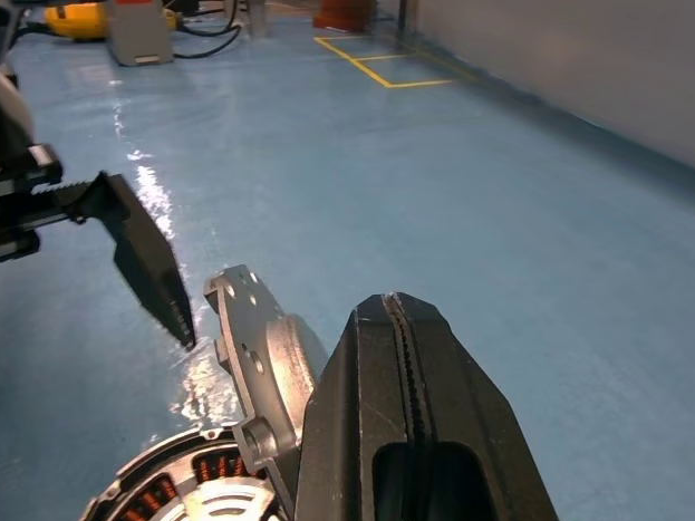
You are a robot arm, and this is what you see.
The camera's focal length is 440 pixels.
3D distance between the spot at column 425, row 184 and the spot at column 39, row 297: 29.8 centimetres
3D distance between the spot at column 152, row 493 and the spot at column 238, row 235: 19.6 centimetres
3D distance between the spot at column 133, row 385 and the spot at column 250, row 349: 13.7 centimetres
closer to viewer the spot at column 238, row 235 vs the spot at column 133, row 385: The spot at column 133, row 385
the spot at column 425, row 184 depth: 38.7 centimetres
